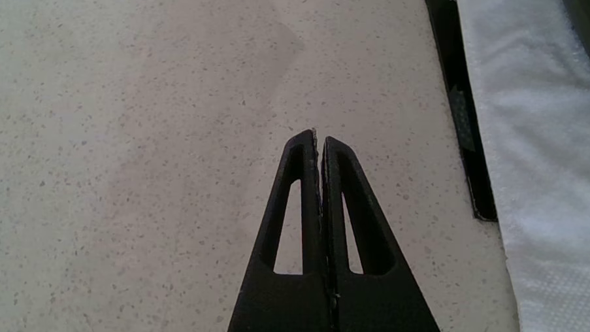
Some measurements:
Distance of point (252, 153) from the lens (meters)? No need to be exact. Its depth is about 0.35 meters.
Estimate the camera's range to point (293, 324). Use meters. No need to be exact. Maybe 0.08 meters.
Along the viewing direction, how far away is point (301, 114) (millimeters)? 372 millimeters.
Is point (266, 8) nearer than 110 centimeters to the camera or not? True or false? True
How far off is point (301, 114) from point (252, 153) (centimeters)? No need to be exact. Around 6 centimeters.
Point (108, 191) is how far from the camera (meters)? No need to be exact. Maybe 0.33 meters.
